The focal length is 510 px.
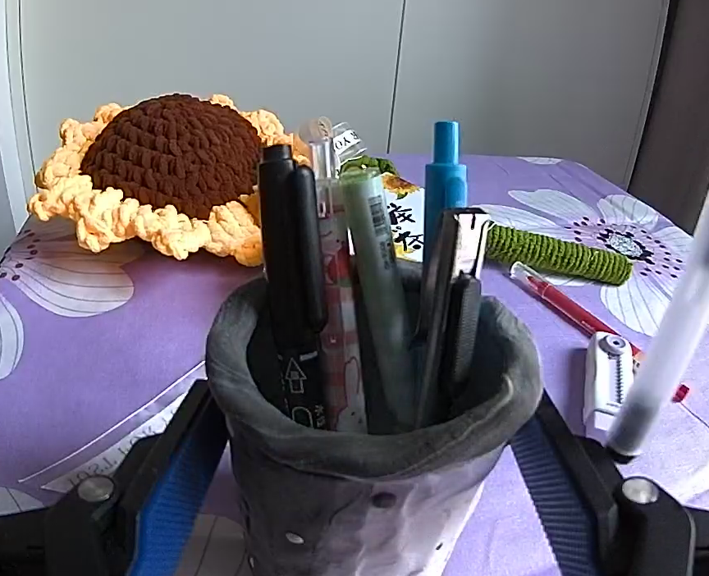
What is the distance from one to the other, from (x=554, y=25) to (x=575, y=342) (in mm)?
632

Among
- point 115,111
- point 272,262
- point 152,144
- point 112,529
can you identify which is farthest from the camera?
point 115,111

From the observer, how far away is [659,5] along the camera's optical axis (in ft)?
2.27

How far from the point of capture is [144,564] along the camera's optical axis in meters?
0.07

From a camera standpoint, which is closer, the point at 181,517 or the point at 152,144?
the point at 181,517

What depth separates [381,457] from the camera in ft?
0.27

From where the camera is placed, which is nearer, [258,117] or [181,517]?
[181,517]

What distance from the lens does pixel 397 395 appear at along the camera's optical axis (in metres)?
0.11

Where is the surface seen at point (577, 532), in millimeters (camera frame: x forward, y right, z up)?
(74, 38, -43)

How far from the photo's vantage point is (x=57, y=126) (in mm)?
560

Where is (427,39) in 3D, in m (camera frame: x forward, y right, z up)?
(0.643, 0.102, 0.349)

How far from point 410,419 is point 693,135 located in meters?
0.95

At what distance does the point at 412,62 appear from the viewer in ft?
2.16

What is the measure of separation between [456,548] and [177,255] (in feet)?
0.63

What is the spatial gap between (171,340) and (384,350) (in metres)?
0.17

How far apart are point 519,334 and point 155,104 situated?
0.29 m

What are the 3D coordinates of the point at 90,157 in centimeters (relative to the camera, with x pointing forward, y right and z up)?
(29.5, -17.7, 8.5)

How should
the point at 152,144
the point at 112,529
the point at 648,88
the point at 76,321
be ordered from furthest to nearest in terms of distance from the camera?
1. the point at 648,88
2. the point at 152,144
3. the point at 76,321
4. the point at 112,529

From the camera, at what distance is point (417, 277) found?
0.382 ft

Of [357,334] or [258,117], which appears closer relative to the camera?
[357,334]

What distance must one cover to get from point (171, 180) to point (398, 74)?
479mm

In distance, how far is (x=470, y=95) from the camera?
71.0 centimetres

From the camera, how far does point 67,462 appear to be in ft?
0.56
